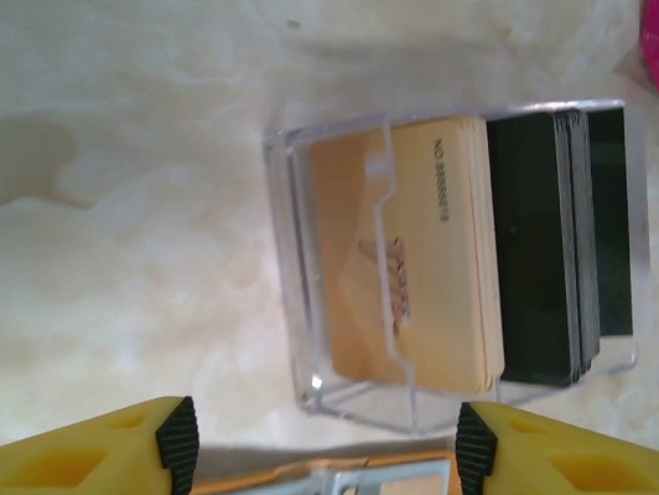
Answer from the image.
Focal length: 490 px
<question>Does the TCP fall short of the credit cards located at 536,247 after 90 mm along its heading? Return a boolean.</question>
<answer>false</answer>
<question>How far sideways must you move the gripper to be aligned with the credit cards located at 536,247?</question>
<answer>67 mm to the right</answer>
